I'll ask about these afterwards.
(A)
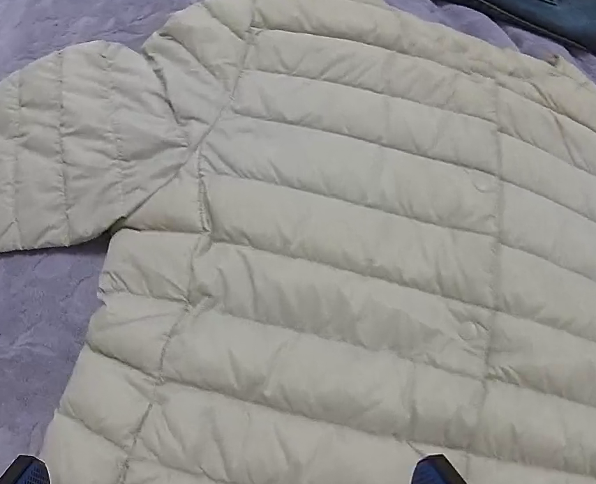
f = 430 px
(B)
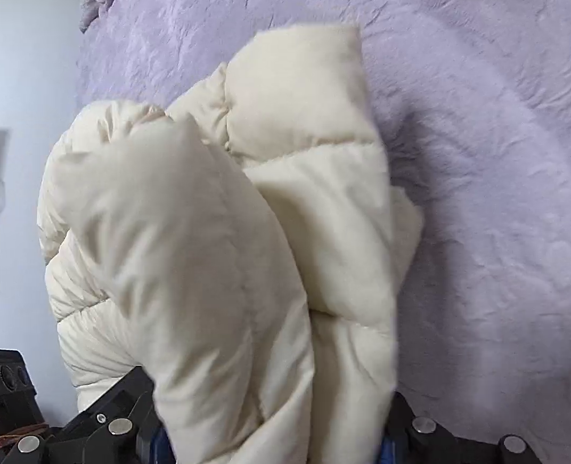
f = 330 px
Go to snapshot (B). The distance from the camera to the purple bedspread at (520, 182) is 11 cm.
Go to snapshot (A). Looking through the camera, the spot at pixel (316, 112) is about 27 cm away.
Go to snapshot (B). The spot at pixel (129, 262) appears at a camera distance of 7 cm.
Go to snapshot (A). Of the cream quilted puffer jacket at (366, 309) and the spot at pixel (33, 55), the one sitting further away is the spot at pixel (33, 55).
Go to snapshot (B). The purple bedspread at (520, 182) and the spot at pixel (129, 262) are 14 cm apart.
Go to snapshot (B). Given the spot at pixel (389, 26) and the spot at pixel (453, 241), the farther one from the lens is the spot at pixel (389, 26).
